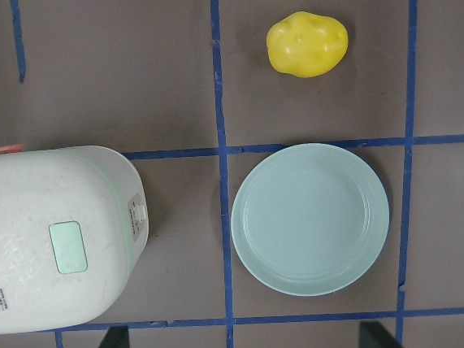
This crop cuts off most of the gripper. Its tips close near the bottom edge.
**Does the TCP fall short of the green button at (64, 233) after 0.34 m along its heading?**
No.

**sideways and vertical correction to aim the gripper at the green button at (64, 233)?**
Left 0.139 m, then up 0.011 m.

